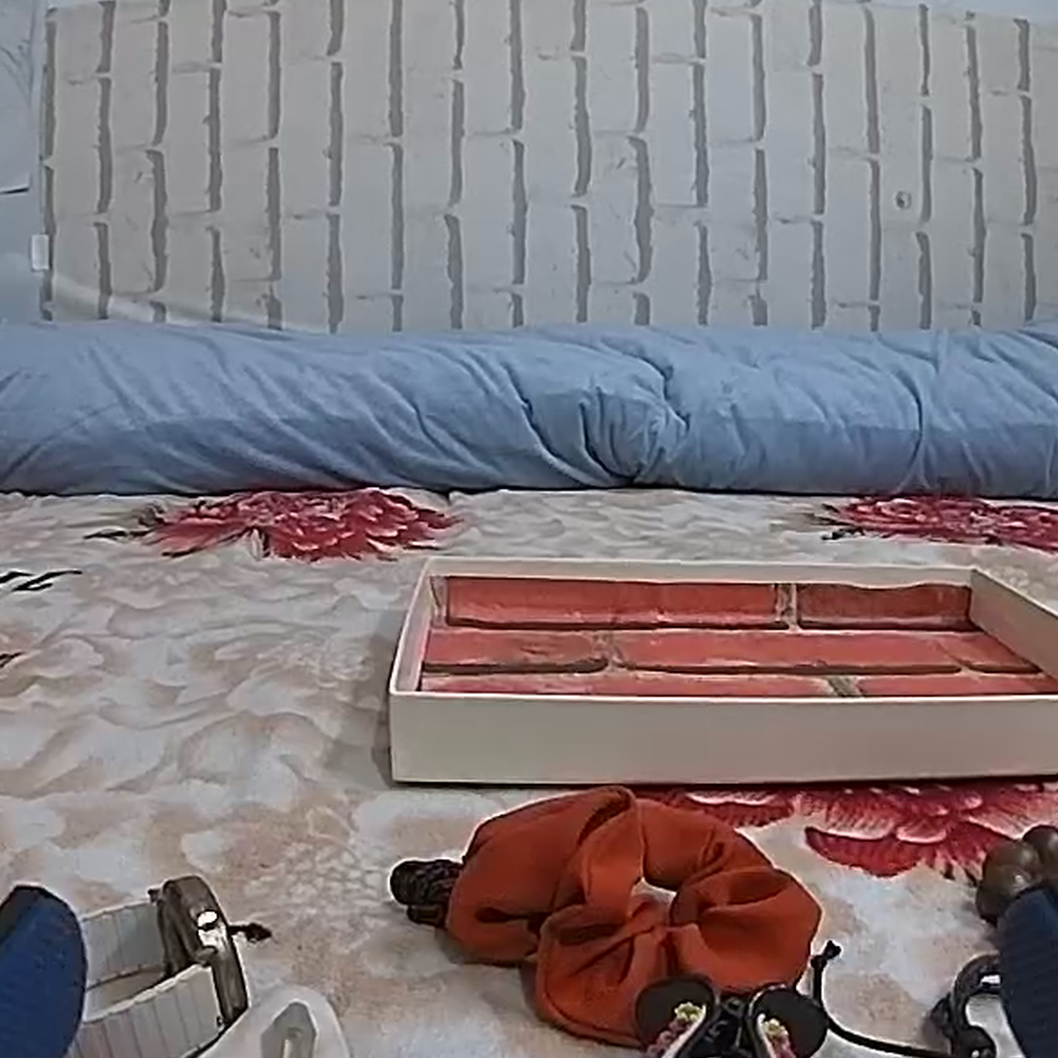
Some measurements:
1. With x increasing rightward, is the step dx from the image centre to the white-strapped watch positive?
no
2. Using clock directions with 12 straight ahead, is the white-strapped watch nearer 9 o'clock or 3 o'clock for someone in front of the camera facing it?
3 o'clock
